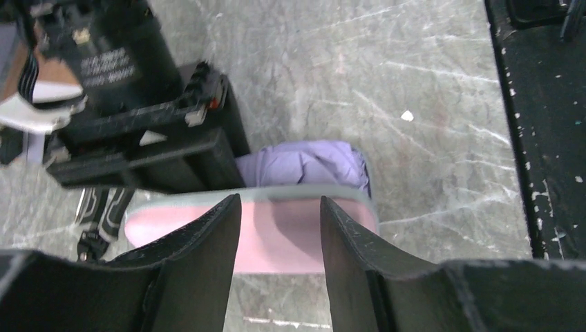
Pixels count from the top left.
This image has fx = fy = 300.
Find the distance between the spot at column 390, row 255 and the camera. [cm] Seen from the camera, the spot at column 390, row 255 lies at a depth of 7.7 centimeters.
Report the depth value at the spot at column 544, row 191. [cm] The spot at column 544, row 191 sits 21.1 centimeters from the camera.
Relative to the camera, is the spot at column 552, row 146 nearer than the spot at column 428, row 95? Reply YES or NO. YES
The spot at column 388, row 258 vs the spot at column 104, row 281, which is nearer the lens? For the spot at column 388, row 258 versus the spot at column 104, row 281, closer to the camera is the spot at column 104, row 281.
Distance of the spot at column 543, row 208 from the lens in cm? The distance between the lens and the spot at column 543, row 208 is 20.9 centimeters.
